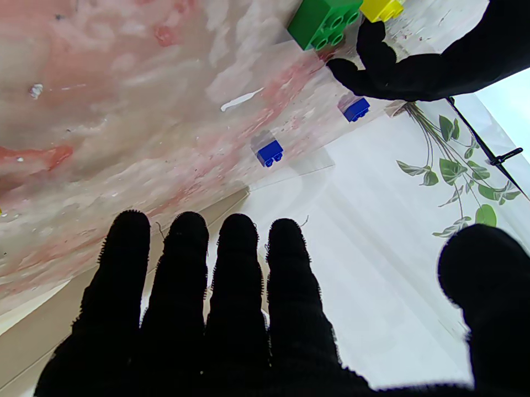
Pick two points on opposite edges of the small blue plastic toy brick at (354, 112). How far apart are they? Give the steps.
Physical size ≈ 4.3 cm
Endpoints: (346, 118), (368, 103)
Apparent size = √((368 − 346)² + (118 − 103)²) = 27 px
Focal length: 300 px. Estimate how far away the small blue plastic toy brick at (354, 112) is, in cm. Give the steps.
Distance = focal length × physical size / apparent size = 300 × 4.3 / 27 = 47.8 cm
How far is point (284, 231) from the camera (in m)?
0.12
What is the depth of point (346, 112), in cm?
51.2
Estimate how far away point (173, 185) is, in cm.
34.3
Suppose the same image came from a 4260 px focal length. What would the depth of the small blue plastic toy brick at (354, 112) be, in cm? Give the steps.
Distance = focal length × physical size / apparent size = 4260 × 4.3 / 27 = 678.4 cm
